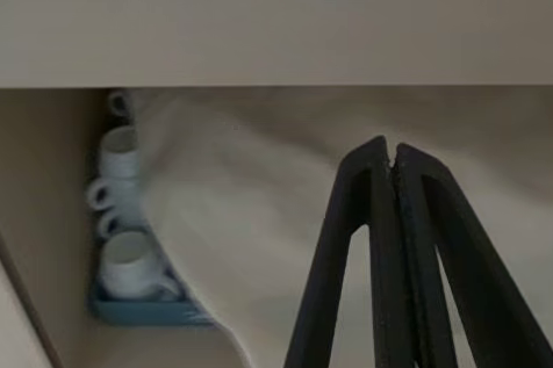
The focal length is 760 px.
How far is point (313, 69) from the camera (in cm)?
51.4
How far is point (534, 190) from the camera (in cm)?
73.2
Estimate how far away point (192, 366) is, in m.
0.824
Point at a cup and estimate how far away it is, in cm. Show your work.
Position in the image: (136, 279)
Edge pixels: (140, 231), (140, 300)
Apparent size = 300 − 231 = 69 px
True size ≈ 7.6 cm
Depth = focal length × true size / apparent size = 760 × 7.6 / 69 = 83.7 cm
